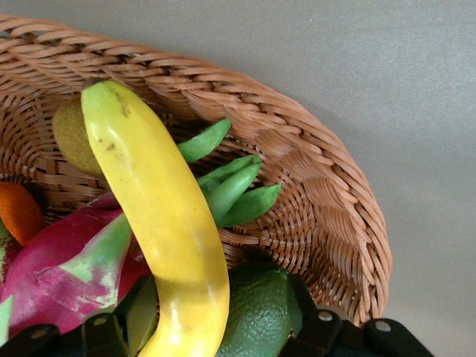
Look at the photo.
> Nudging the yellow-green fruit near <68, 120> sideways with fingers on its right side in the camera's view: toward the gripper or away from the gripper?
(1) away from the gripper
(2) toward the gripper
1
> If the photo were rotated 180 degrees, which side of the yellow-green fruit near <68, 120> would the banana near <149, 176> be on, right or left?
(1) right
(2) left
2
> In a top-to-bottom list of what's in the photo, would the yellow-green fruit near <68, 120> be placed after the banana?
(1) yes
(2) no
2
